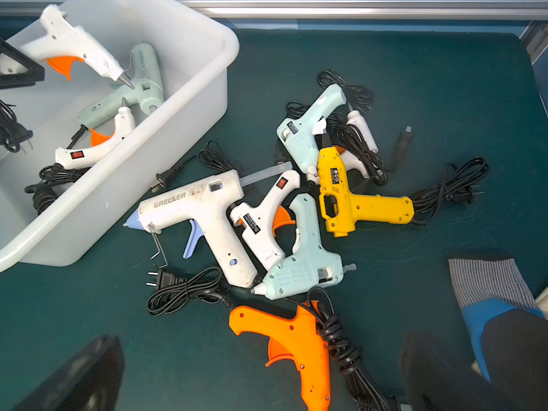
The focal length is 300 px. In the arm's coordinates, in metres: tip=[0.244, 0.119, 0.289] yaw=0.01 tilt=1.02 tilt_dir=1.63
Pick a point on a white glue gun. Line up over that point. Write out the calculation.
White glue gun: pixel (68, 44)
Going straight down, the gripper lands at: (280, 374)
Offset right in the image: about -0.231 m
Offset up in the image: about 0.304 m
Image right, in the arm's axes = (cos(yaw), sin(yaw)) = (cos(0.01), sin(0.01)) = (1.000, 0.010)
Image up, in the arm's axes = (-sin(yaw), cos(yaw)) = (-0.010, 1.000)
Move = offset right * image right + offset up * image up = -0.231 * (1.000, 0.010) + 0.304 * (-0.010, 1.000) = (-0.234, 0.302) m
Goal = tip + move = (0.244, 0.119) + (-0.234, 0.302) = (0.010, 0.421) m
Length of the move = sqrt((-0.234)^2 + 0.302^2) = 0.382 m
Lined up before the move (within 0.02 m)? 0.382 >= 0.02, so no
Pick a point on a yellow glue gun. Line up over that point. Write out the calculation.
Yellow glue gun: pixel (346, 207)
Going straight down, the gripper lands at: (280, 374)
Offset right in the image: about 0.093 m
Offset up in the image: about 0.173 m
Image right, in the arm's axes = (cos(yaw), sin(yaw)) = (cos(0.01), sin(0.01)) = (1.000, 0.010)
Image up, in the arm's axes = (-sin(yaw), cos(yaw)) = (-0.010, 1.000)
Move = offset right * image right + offset up * image up = 0.093 * (1.000, 0.010) + 0.173 * (-0.010, 1.000) = (0.091, 0.174) m
Goal = tip + move = (0.244, 0.119) + (0.091, 0.174) = (0.335, 0.293) m
Length of the move = sqrt(0.091^2 + 0.174^2) = 0.196 m
Lined up before the move (within 0.02 m)? 0.196 >= 0.02, so no
